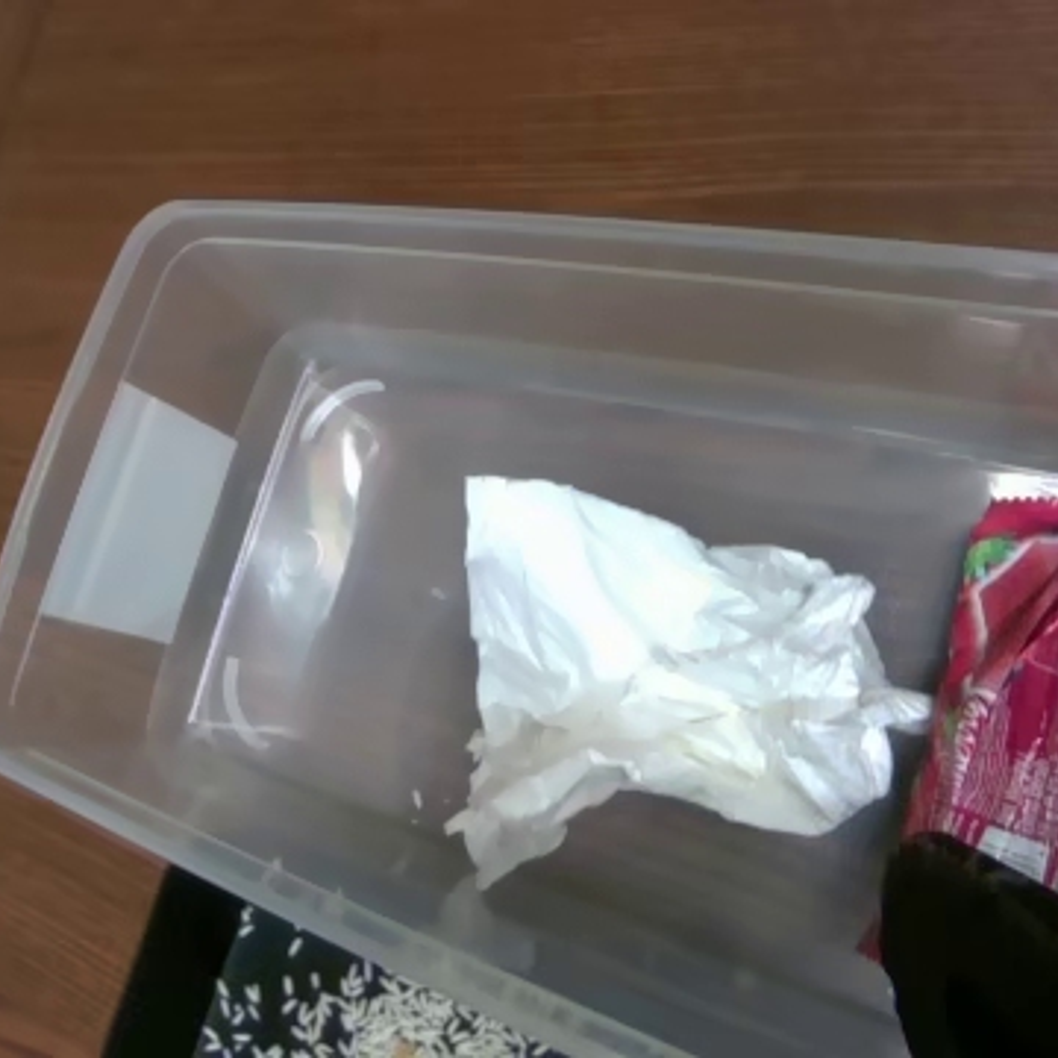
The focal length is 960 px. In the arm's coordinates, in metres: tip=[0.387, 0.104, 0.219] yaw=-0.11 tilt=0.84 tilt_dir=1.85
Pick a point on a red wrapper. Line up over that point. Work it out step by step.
Red wrapper: at (1015, 692)
Going straight down, the gripper lands at: (714, 843)
Error right in the image ≈ 0.083 m
Error up in the image ≈ 0.039 m
Image right, in the arm's axes = (cos(yaw), sin(yaw)) = (cos(-0.11), sin(-0.11)) = (0.994, -0.110)
Image up, in the arm's axes = (-sin(yaw), cos(yaw)) = (0.110, 0.994)
Move = error right × image right + error up × image up = 0.083 × (0.994, -0.110) + 0.039 × (0.110, 0.994) = (0.087, 0.030) m
New position = tip + move = (0.387, 0.104) + (0.087, 0.030) = (0.474, 0.134) m
Distance to move = √(0.087² + 0.030²) = 0.092 m
Lined up already (within 0.02 m)? 0.092 ≥ 0.02, so no
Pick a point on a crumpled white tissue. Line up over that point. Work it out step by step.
Crumpled white tissue: at (668, 677)
Going straight down, the gripper lands at: (714, 843)
Error right in the image ≈ -0.004 m
Error up in the image ≈ 0.046 m
Image right, in the arm's axes = (cos(yaw), sin(yaw)) = (cos(-0.11), sin(-0.11)) = (0.994, -0.110)
Image up, in the arm's axes = (-sin(yaw), cos(yaw)) = (0.110, 0.994)
Move = error right × image right + error up × image up = -0.004 × (0.994, -0.110) + 0.046 × (0.110, 0.994) = (0.001, 0.046) m
New position = tip + move = (0.387, 0.104) + (0.001, 0.046) = (0.388, 0.150) m
Distance to move = √(0.001² + 0.046²) = 0.046 m
Lined up already (within 0.02 m)? 0.046 ≥ 0.02, so no
